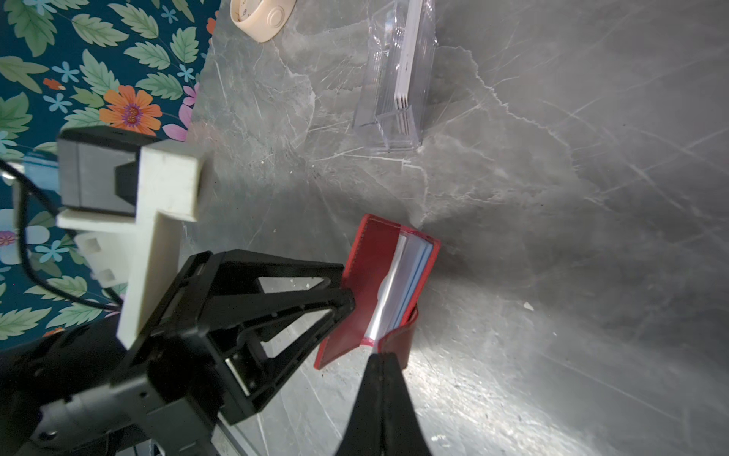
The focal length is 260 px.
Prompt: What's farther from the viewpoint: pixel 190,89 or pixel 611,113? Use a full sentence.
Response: Of pixel 190,89 and pixel 611,113, the more remote from the camera is pixel 190,89.

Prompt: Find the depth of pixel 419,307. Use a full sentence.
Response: Pixel 419,307 appears at a camera distance of 21.3cm.

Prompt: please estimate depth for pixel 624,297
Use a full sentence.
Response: The camera depth at pixel 624,297 is 14.9cm.

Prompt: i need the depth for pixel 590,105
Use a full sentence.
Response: Measured from the camera, pixel 590,105 is 17.1cm away.

